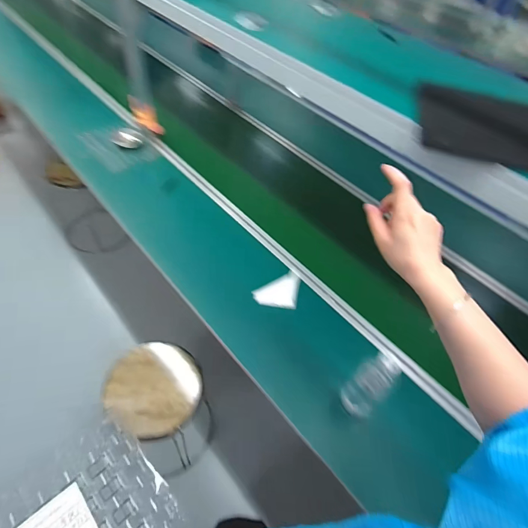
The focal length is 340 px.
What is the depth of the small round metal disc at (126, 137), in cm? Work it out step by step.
Edges: (112, 136), (144, 143)
Physical size ~ 12.8 cm
Size in pixels = sqrt((144 - 112)**2 + (143 - 136)**2) = 33 px
Depth = focal length * physical size / size in pixels = 340 * 12.8 / 33 = 131.9 cm
